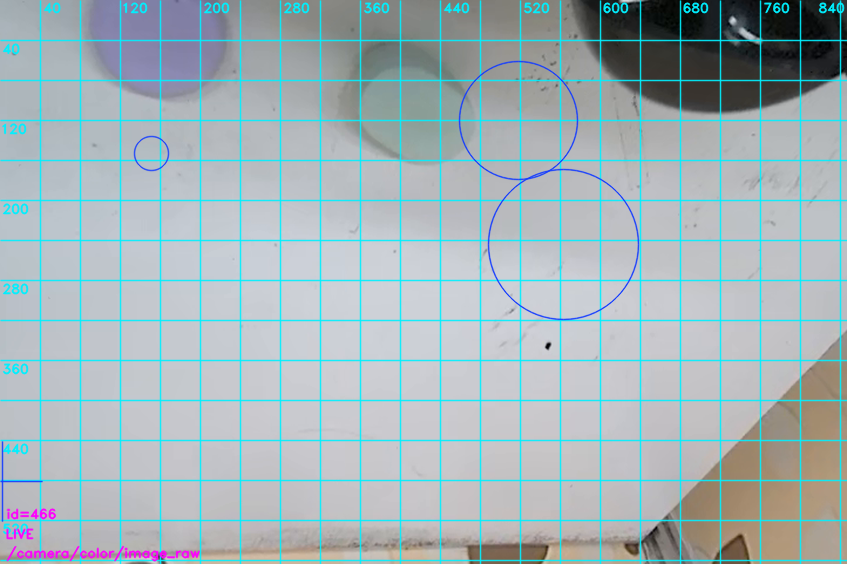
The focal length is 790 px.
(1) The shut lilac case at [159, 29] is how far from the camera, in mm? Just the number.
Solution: 307
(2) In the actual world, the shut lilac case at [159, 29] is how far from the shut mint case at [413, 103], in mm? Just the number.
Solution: 106
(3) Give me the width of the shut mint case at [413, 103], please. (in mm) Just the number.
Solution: 61
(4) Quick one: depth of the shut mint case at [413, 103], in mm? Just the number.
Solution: 355
